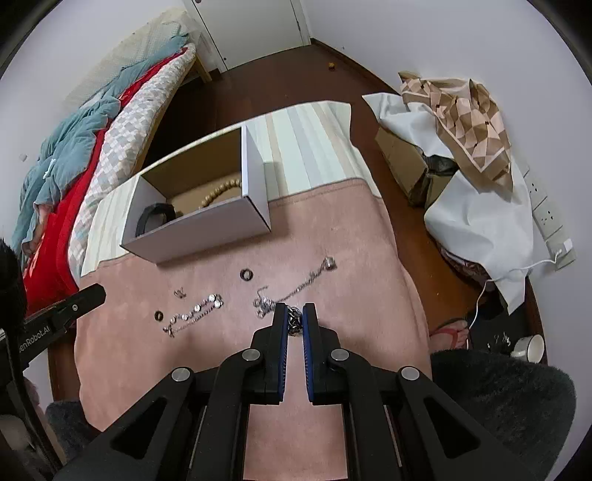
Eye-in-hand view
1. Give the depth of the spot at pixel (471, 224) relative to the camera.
Approximately 46.5 cm.
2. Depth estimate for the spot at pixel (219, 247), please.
Approximately 26.6 cm.
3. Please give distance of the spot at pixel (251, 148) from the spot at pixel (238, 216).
Approximately 8.7 cm.
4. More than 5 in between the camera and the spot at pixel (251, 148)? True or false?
True.
